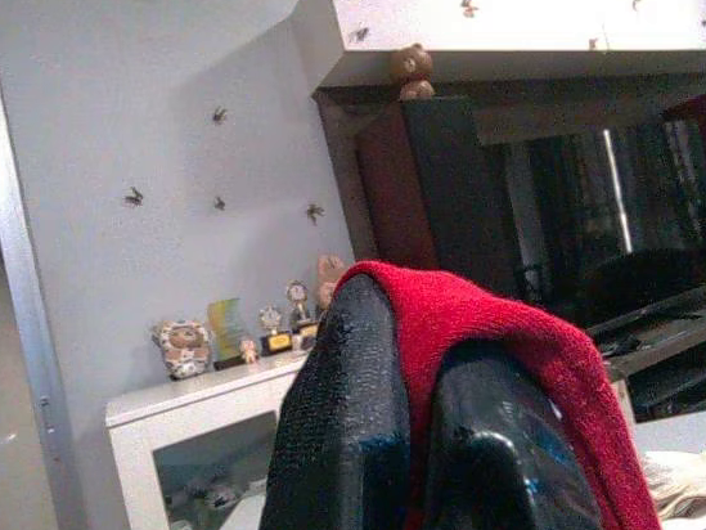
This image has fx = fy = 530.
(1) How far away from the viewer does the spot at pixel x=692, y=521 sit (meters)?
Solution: It's roughly 0.430 meters from the lens.
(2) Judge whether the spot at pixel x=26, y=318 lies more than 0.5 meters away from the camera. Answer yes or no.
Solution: Yes
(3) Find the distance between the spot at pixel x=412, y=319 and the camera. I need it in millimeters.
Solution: About 72 millimeters from the camera.
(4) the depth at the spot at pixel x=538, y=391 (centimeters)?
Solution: About 6.8 centimeters.
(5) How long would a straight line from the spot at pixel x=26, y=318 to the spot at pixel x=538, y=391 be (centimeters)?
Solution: Roughly 146.0 centimeters in a straight line.
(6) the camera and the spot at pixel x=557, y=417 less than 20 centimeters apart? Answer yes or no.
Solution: Yes
